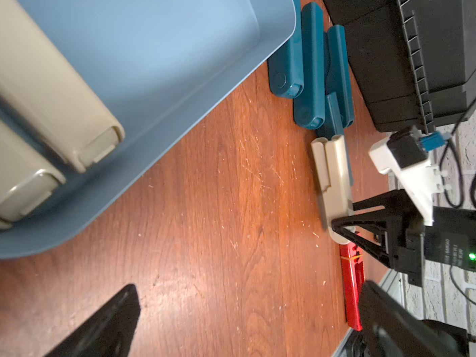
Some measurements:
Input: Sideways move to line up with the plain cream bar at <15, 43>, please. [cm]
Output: left: 9.1 centimeters
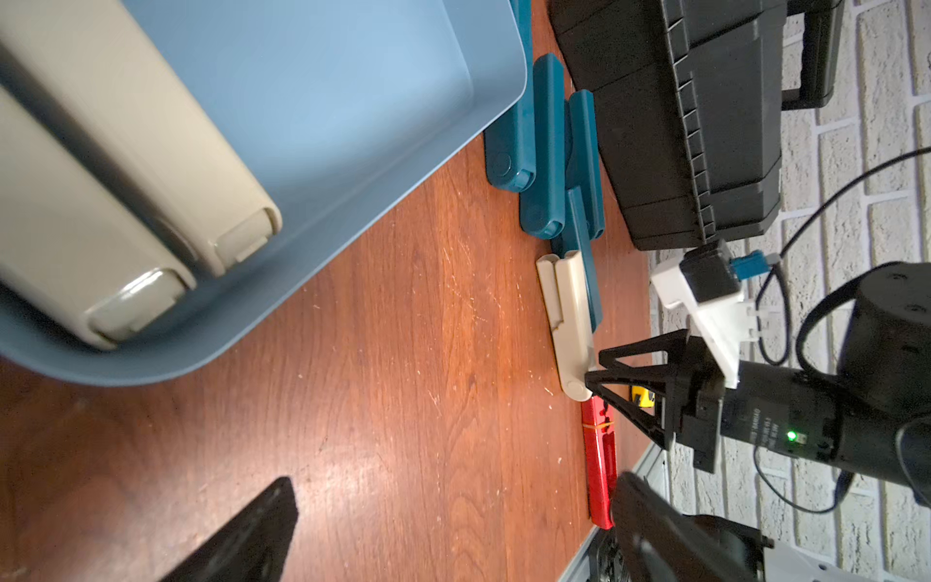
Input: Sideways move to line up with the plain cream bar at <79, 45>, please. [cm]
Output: left: 9.1 centimeters
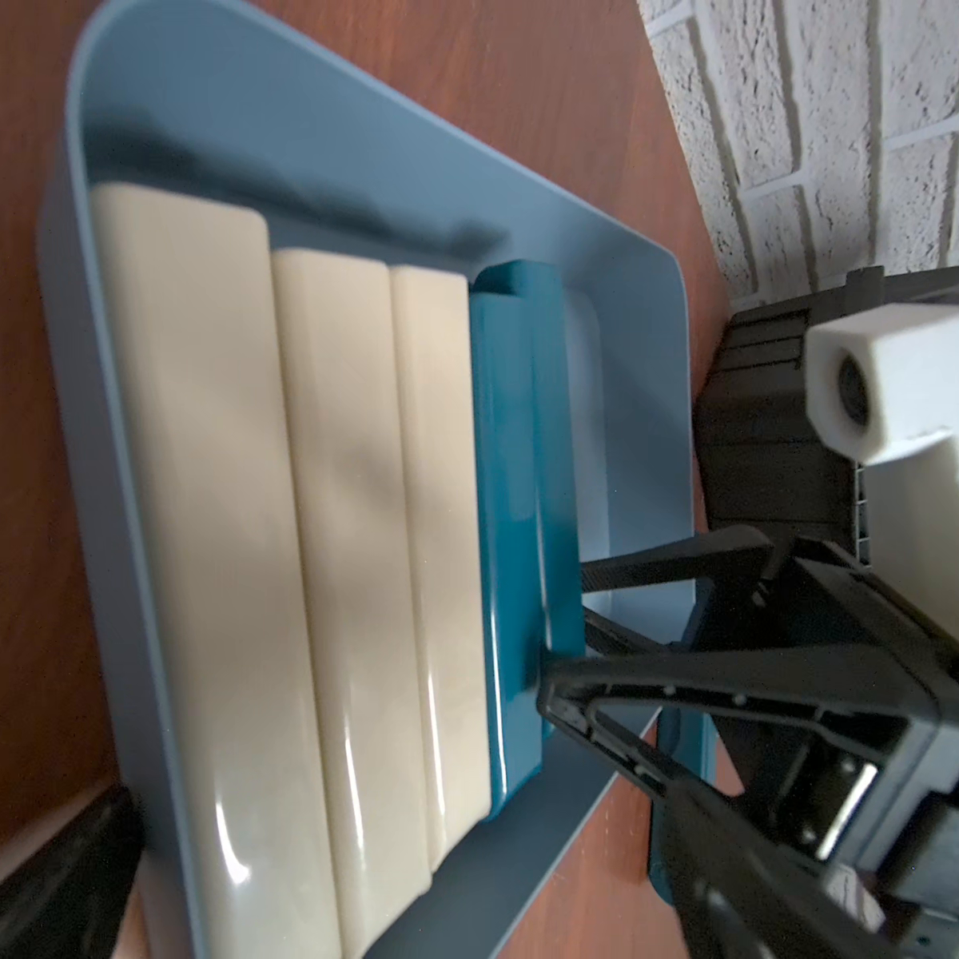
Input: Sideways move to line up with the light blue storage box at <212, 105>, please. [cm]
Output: left: 3.5 centimeters
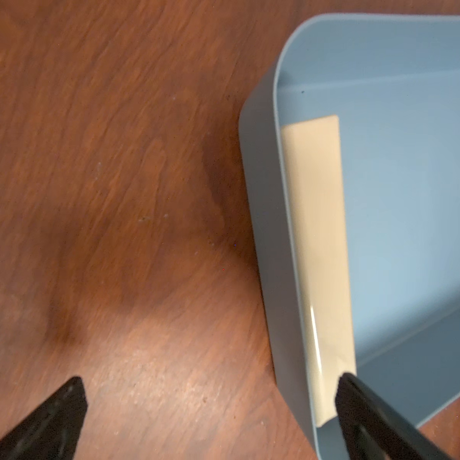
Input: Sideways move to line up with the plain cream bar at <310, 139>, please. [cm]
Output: right: 3.5 centimeters
